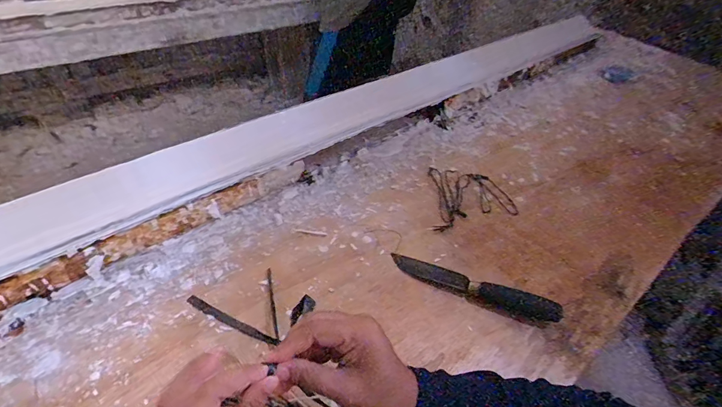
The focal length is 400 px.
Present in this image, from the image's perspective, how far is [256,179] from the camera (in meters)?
0.580

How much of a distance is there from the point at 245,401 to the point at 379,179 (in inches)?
17.64

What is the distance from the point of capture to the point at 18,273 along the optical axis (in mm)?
420

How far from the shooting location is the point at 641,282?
1.795 feet

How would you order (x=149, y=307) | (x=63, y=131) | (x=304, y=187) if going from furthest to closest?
1. (x=63, y=131)
2. (x=304, y=187)
3. (x=149, y=307)

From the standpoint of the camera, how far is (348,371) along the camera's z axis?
0.951 ft

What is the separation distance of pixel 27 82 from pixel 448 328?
2238mm

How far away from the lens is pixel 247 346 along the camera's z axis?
0.434 m

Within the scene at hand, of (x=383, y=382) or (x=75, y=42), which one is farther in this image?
(x=75, y=42)

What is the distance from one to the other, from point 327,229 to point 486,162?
0.342 m

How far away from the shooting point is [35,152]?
1.829m

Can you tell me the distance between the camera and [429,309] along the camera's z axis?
0.486 meters

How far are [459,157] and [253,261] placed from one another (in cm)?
42.5

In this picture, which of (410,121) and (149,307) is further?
(410,121)

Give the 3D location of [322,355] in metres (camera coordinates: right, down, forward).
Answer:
(-0.028, 0.110, 0.288)

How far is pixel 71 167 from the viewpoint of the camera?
5.873 feet

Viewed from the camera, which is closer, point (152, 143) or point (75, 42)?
point (75, 42)

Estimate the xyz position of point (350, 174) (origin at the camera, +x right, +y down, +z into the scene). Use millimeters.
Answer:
(-18, -49, 672)

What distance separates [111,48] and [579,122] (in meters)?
1.255

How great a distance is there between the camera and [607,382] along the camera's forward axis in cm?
44.4

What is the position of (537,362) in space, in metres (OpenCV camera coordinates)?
(0.198, 0.179, 0.450)

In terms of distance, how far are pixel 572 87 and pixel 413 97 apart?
47.3cm

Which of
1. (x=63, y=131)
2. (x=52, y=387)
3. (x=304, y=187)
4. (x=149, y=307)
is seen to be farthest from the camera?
(x=63, y=131)
